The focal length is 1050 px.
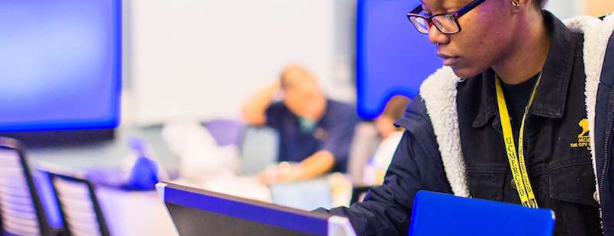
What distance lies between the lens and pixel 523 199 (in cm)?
180

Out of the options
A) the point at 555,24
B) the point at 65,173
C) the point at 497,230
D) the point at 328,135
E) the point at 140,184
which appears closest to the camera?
the point at 497,230

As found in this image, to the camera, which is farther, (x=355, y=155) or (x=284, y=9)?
(x=284, y=9)

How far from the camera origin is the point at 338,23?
7084mm

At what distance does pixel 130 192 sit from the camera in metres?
5.00

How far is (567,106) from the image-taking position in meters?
1.77

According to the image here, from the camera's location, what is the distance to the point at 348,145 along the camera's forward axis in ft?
19.9

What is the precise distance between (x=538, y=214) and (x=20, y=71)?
522cm

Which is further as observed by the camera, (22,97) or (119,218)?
(22,97)

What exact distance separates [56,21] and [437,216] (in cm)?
505

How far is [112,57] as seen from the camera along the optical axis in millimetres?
6362

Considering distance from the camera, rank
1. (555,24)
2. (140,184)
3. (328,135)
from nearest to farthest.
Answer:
(555,24) → (140,184) → (328,135)

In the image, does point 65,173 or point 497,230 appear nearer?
point 497,230

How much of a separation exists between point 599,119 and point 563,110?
3.8 inches

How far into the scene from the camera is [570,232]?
1.75 metres

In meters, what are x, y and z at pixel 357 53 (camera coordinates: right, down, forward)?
(0.34, -0.43, 7.10)

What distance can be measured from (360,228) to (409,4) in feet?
18.0

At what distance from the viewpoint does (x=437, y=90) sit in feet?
6.35

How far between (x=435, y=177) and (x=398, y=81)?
525 cm

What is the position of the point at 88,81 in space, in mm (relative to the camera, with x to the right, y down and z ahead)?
(-1299, -215, 6327)

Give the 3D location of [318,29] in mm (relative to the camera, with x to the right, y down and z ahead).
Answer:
(76, -591, 7011)

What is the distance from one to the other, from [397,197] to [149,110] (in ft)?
15.5

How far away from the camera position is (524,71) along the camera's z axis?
6.01 feet
